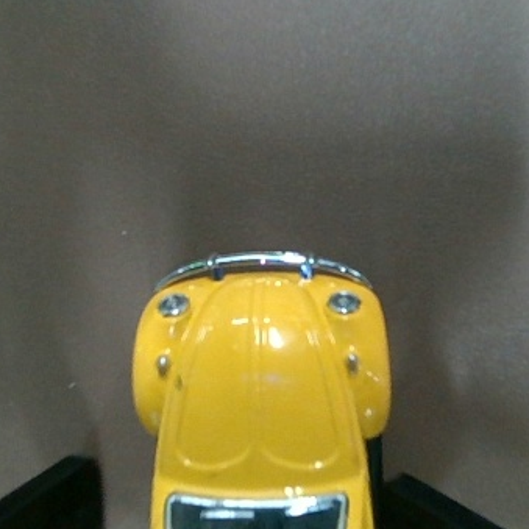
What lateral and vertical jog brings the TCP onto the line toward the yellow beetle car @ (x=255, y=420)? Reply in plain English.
The offset is 5mm right and 35mm up.

